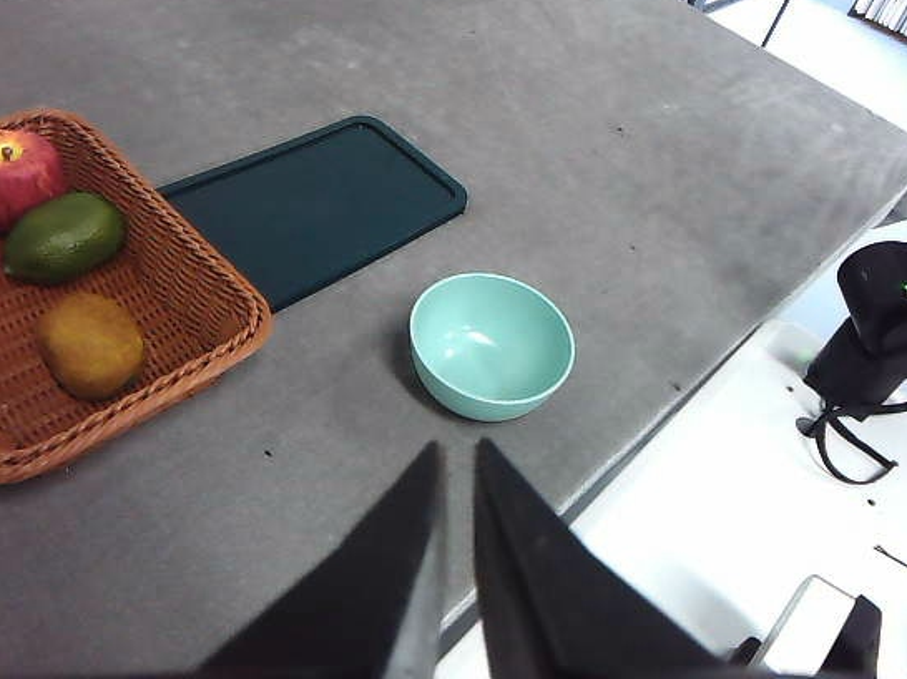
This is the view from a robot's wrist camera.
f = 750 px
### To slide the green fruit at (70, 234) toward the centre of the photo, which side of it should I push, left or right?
Left

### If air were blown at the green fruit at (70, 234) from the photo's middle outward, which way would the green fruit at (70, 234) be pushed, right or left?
Left

